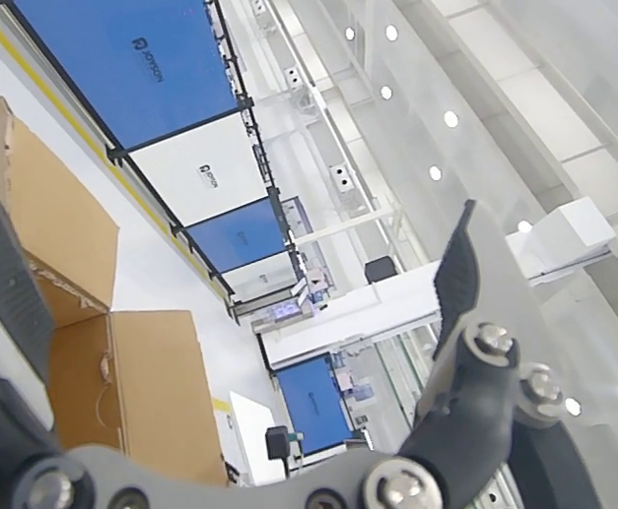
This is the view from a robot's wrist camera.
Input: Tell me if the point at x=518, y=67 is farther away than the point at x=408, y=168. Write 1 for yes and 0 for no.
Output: 0
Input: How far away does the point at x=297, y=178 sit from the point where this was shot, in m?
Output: From where the picture was taken, the point at x=297, y=178 is about 7.88m away.
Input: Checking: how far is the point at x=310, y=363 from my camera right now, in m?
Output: The point at x=310, y=363 lies at roughly 7.21m from the camera.
